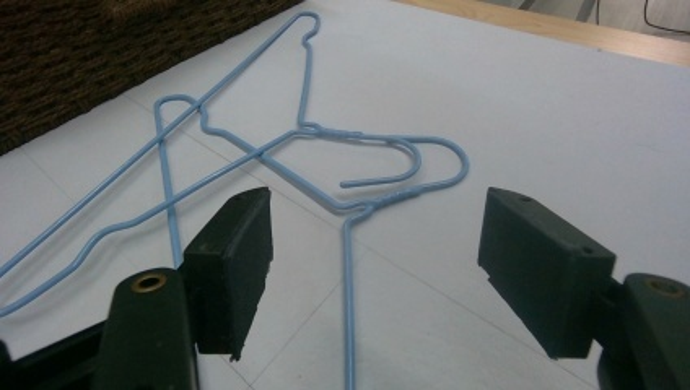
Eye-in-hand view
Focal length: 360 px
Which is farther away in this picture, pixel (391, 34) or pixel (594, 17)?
pixel (594, 17)
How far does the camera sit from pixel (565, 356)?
7.4 cm
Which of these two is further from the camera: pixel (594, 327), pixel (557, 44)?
pixel (557, 44)
